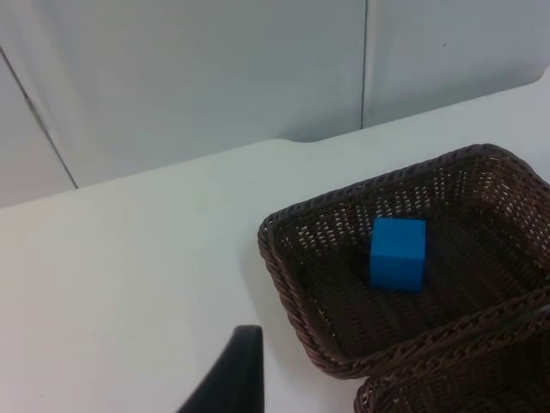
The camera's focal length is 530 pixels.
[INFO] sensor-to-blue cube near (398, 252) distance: 492 millimeters
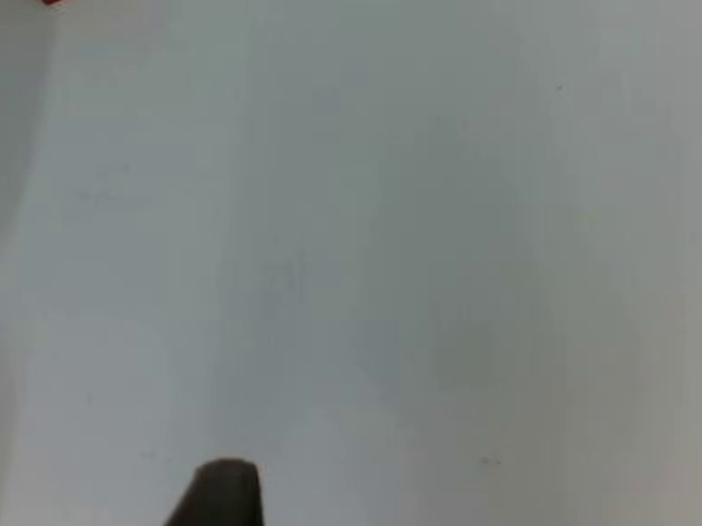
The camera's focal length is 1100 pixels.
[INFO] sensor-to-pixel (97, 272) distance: 412 millimeters
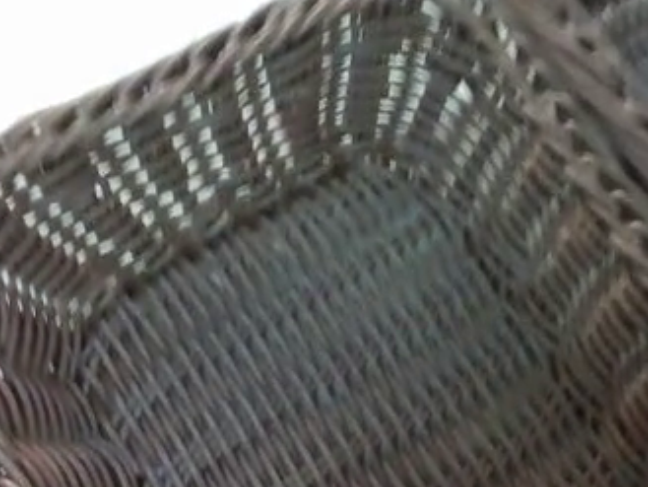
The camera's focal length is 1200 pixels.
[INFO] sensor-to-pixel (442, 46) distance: 360 millimeters
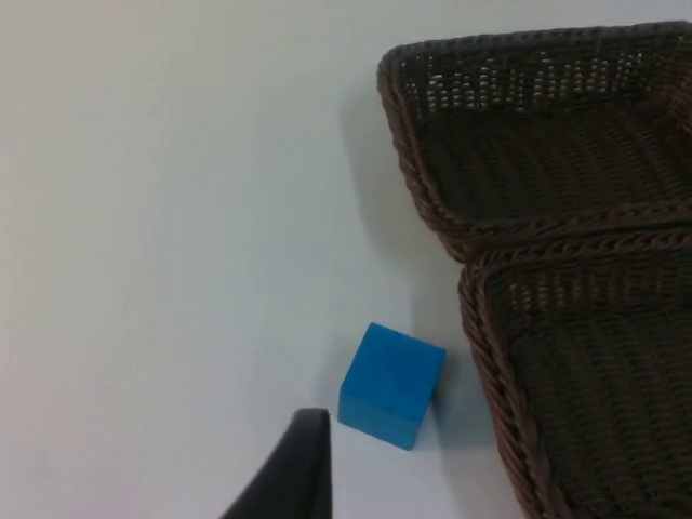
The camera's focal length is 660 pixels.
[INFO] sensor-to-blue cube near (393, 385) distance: 379 millimeters
